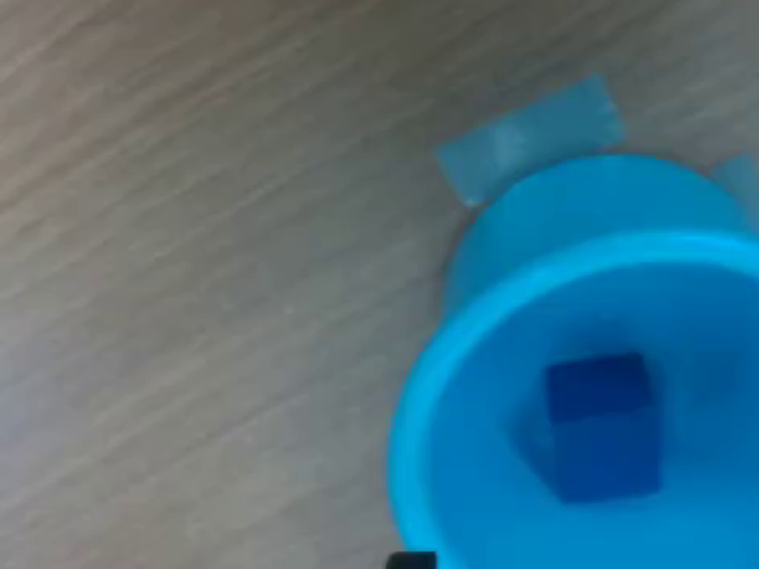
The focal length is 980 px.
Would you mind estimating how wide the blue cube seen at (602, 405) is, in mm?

26 millimetres

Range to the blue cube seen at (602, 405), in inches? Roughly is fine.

10 inches

